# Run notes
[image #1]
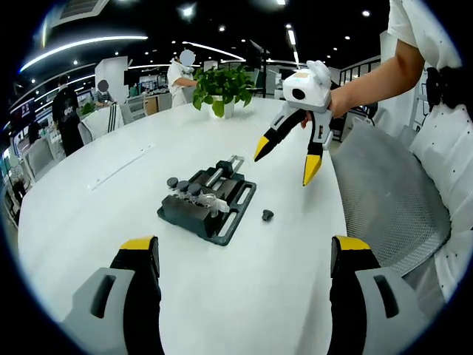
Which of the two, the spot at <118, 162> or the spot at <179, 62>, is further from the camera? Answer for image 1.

It would be the spot at <179, 62>.

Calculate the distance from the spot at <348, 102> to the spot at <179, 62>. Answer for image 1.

Around 172.1cm, point to point.

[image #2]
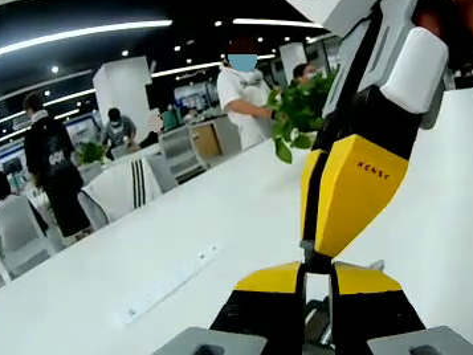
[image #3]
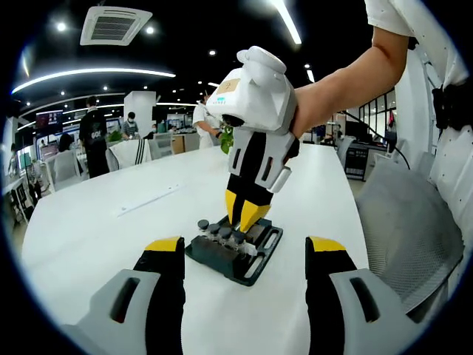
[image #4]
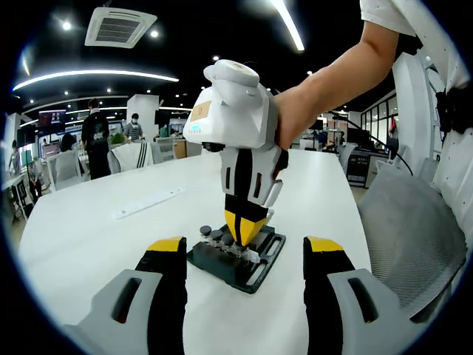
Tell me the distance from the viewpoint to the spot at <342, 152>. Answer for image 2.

I'd say 9.6cm.

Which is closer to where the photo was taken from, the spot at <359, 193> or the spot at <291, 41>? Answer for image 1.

I'd say the spot at <359, 193>.

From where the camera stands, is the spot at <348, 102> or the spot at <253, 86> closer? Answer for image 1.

The spot at <348, 102> is in front.

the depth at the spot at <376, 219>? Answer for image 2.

Its depth is about 47.1cm.

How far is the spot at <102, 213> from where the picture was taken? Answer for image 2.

I'd estimate 101.4cm.

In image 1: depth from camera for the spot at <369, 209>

Estimated at 21.3cm.

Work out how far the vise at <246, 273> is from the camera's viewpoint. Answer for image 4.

Close to 19.8cm.

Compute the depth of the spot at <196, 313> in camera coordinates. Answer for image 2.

The camera is 41.2cm from the spot at <196, 313>.

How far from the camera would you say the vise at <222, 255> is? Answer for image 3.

Depth: 19.2cm.

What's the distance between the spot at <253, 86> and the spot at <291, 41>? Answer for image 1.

Close to 501.9cm.

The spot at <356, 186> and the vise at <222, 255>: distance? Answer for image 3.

roughly 279.8cm

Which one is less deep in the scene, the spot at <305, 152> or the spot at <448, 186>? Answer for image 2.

The spot at <448, 186> is nearer.

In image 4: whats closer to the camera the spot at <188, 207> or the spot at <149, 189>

That would be the spot at <188, 207>.

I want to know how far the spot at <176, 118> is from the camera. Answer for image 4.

Depth: 592.2cm.

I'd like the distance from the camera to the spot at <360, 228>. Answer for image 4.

It's about 28.5cm away.

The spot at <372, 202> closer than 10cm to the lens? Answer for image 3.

No.

